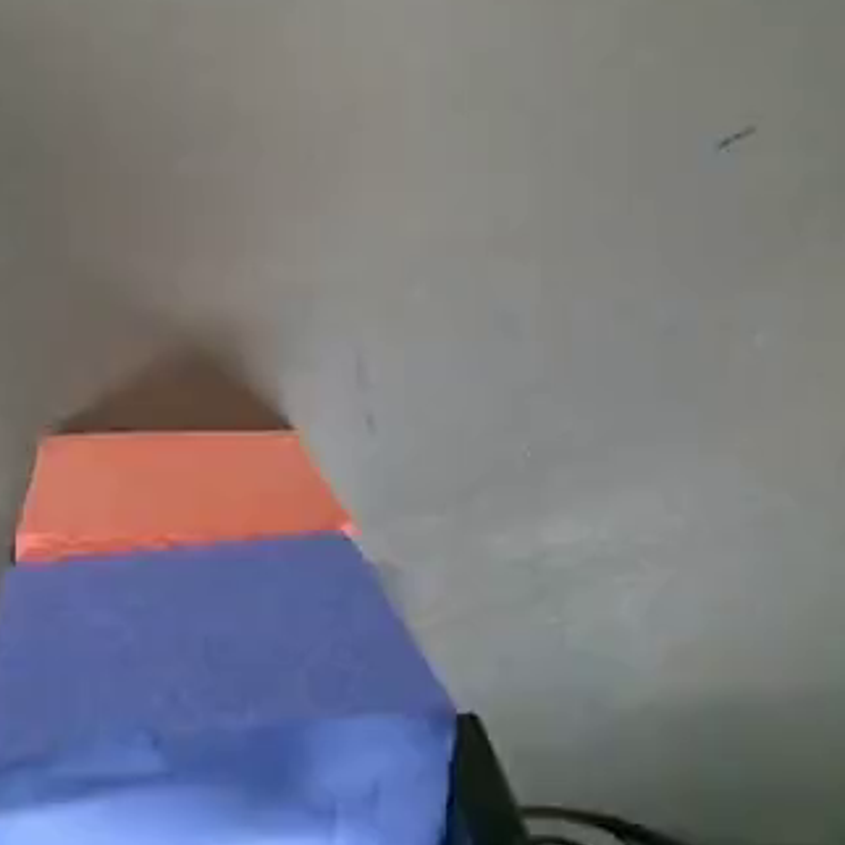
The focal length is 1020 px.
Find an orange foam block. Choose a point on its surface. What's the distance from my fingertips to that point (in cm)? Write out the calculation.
Where the fingertips would meet: at (225, 743), depth ≈ 15.6 cm
Orange foam block: at (111, 489), depth ≈ 19.5 cm
Forward = object depth - fingertip depth = 19.5 - 15.6 = 3.9 cm
Right of the fingertips ≈ -2.4 cm
Down from the fingertips ≈ -3.5 cm
Total distance = sqrt(forward^2 + right^2 + down^2) = sqrt(3.9^2 + (-2.4)^2 + (-3.5)^2) = 5.8 cm
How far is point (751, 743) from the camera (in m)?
0.274
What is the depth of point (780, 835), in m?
0.280
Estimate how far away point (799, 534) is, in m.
0.263
